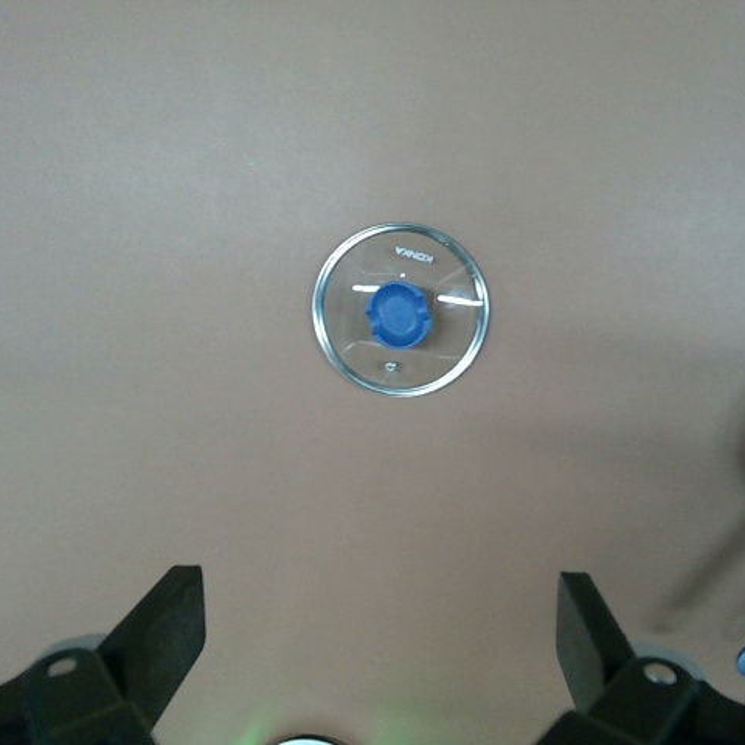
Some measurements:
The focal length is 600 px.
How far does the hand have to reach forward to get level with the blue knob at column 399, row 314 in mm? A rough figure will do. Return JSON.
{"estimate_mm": 391}
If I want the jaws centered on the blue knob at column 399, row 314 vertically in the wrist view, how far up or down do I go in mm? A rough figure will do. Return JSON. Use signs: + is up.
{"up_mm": 87}
